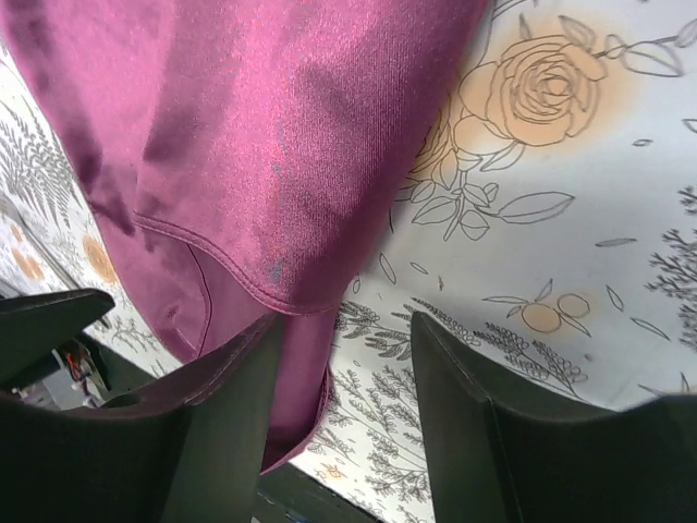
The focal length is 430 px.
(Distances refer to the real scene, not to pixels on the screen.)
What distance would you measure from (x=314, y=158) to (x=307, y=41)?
31 millimetres

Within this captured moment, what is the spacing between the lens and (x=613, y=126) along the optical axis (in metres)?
0.100

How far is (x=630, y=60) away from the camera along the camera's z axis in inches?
3.64

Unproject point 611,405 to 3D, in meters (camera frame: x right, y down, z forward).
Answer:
(0.082, 0.044, 0.133)

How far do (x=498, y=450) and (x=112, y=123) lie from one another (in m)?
0.245

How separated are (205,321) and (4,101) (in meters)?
0.221

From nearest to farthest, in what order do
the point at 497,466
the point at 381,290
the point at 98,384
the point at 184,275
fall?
1. the point at 497,466
2. the point at 381,290
3. the point at 184,275
4. the point at 98,384

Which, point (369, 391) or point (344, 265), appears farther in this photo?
point (369, 391)

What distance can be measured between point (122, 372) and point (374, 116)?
0.421 meters

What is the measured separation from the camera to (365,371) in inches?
7.75

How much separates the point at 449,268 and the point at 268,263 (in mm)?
65

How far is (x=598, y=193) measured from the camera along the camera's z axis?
0.108 m

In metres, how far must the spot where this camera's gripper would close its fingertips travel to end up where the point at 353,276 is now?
0.018

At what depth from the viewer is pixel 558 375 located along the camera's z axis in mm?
139

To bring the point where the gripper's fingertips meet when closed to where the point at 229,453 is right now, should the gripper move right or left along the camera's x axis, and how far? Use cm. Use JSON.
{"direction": "left", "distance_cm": 2.2}

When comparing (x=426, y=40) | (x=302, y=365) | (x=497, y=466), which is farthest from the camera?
(x=302, y=365)

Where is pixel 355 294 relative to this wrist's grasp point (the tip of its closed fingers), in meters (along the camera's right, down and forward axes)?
(0.004, -0.007, 0.028)

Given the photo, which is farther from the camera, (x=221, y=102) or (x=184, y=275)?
(x=184, y=275)

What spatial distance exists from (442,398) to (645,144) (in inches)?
2.94

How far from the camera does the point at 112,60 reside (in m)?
0.201

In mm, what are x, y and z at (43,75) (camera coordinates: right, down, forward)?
(-165, -103, 228)

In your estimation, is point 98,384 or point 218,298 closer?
point 218,298

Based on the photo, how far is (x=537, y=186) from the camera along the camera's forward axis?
4.56 inches

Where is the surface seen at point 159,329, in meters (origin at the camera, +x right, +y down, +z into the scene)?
(-0.122, 0.041, 0.274)

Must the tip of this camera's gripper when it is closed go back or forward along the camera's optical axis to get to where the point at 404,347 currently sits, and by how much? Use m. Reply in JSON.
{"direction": "forward", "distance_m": 0.025}

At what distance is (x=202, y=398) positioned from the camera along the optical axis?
0.244ft

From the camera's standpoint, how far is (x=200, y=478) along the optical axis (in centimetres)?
6.9
